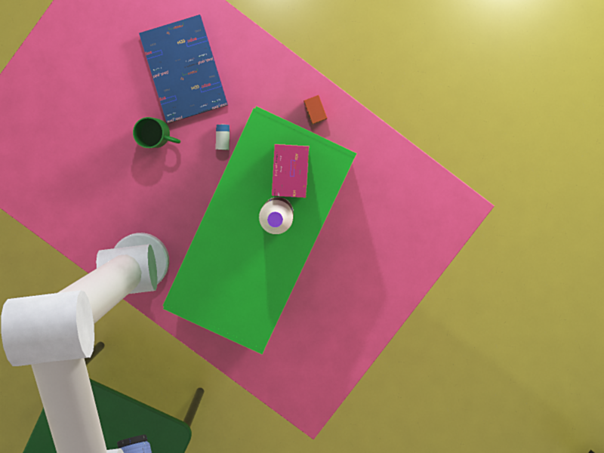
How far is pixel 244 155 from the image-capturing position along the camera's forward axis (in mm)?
1998

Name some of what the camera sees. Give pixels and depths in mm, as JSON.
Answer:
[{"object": "jar", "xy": [135, 445], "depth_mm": 1989}, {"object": "mug", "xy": [152, 133], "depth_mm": 2304}]

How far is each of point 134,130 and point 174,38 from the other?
0.820 feet

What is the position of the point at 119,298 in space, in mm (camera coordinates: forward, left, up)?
(1862, 363, -143)

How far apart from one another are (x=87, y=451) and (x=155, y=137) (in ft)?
3.04

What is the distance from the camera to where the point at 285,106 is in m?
2.30

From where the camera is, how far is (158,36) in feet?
7.43

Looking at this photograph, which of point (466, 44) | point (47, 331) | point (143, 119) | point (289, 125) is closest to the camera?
point (47, 331)

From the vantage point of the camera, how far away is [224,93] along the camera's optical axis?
2291 mm

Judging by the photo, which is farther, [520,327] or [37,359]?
[520,327]

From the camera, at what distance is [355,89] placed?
3172 mm

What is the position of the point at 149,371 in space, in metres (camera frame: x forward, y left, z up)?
(3.254, 0.531, -0.502)

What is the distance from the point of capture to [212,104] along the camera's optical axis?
7.472 ft

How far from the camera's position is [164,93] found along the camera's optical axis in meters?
2.27

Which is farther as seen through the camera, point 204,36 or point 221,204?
point 204,36

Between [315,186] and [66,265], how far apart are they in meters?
1.50

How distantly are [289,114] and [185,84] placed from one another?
26.3 centimetres

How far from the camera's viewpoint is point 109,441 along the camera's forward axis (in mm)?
2804
